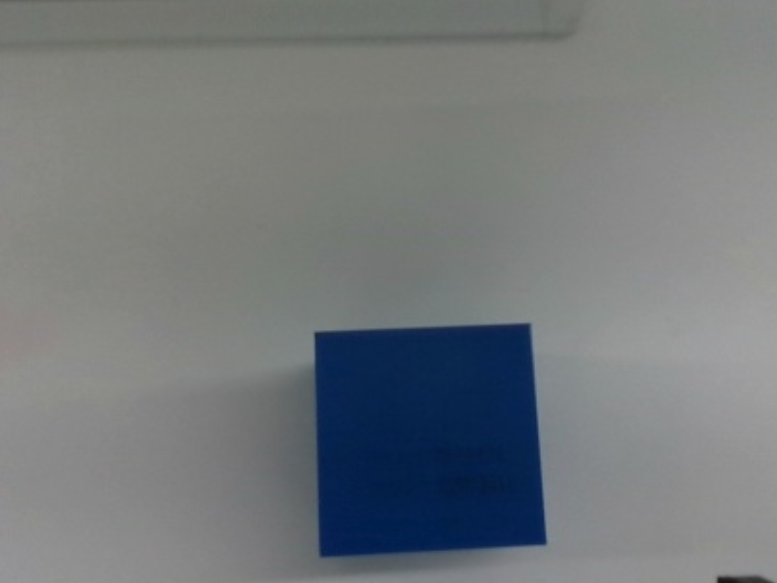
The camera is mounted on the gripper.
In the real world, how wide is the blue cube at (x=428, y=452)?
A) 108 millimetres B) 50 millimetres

B)

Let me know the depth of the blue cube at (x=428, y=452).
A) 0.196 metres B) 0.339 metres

A)

